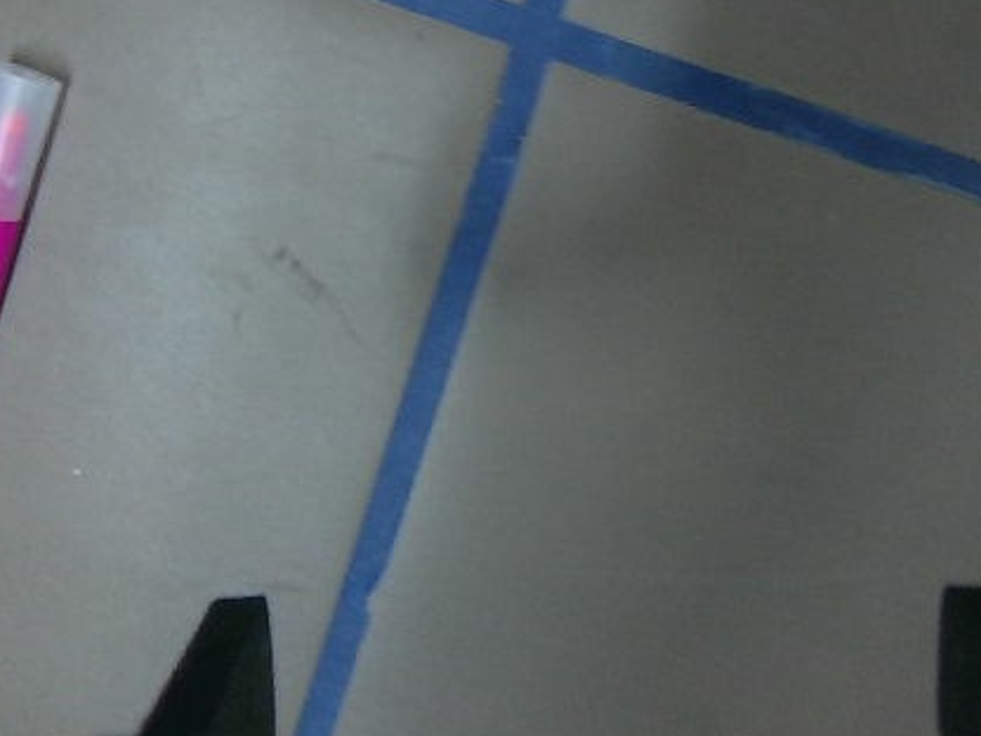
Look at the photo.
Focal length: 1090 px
| required lateral move for the magenta pen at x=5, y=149 | Left. |
| Gripper-view vertical move to the magenta pen | Up. |
| the magenta pen camera depth | 27.8 centimetres. |
